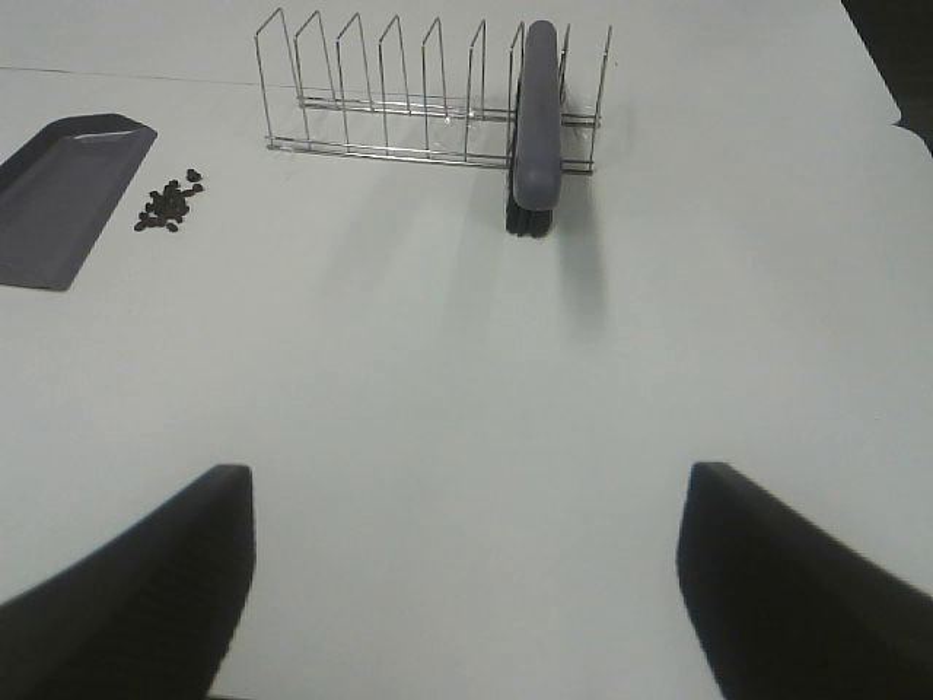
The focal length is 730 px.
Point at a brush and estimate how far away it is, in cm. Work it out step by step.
Location: (535, 139)
Endpoints: (515, 127), (559, 130)
Apparent size = √((559 - 515)² + (130 - 127)²) = 44 px
True size ≈ 2.8 cm
Depth = focal length × true size / apparent size = 730 × 2.8 / 44 = 46.5 cm
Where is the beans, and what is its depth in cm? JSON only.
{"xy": [169, 203], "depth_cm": 61.7}
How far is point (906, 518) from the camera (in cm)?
40.7
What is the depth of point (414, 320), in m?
0.519
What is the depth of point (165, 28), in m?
0.855
